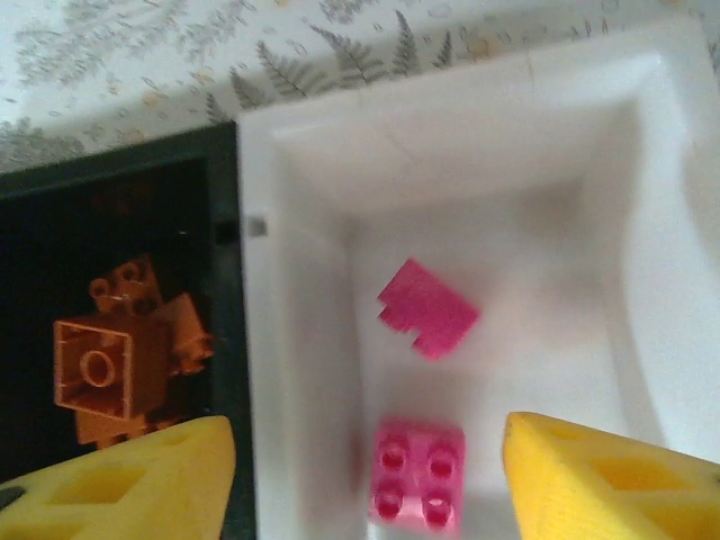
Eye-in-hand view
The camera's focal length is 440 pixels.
To get to the bright pink lego at 419,303, must the orange-brown lego at 110,359 move right or left in the picture?
Answer: right
Someone wants to drag the pink cube-like brick at 419,460 to the orange-brown lego at 110,359. Do they drag it right or left in the picture?
Answer: left
The orange-brown lego at 110,359 won't move. To reach it, does the pink cube-like brick at 419,460 go up or down in the image?
Answer: up
